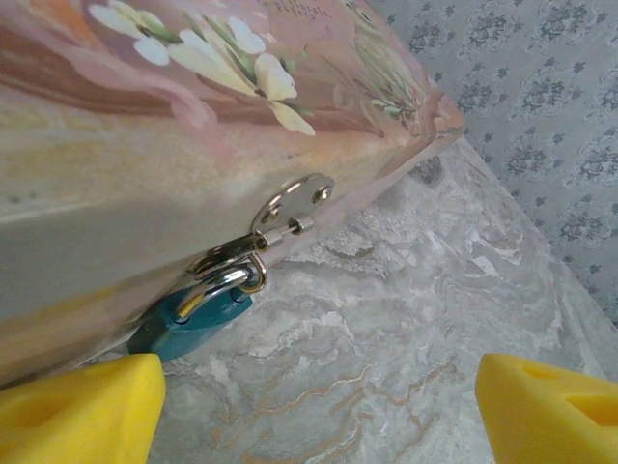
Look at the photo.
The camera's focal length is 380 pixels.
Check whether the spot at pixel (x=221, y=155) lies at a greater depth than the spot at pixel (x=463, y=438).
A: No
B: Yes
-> A
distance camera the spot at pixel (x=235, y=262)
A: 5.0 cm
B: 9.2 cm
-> B
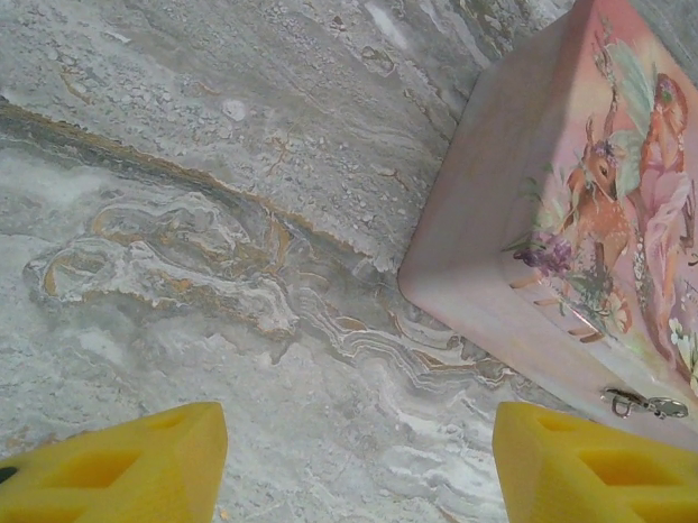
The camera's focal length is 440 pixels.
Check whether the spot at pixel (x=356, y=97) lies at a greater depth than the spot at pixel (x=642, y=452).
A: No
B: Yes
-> B
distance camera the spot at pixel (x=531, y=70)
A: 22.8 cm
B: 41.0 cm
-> A
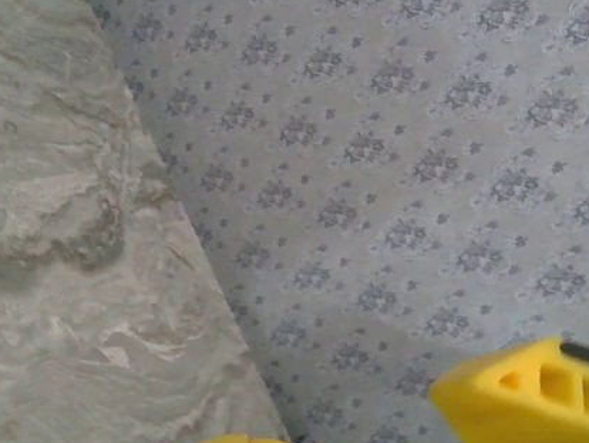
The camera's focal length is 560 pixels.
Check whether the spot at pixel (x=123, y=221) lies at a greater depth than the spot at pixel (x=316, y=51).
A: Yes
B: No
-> B
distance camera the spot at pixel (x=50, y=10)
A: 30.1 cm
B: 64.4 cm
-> B
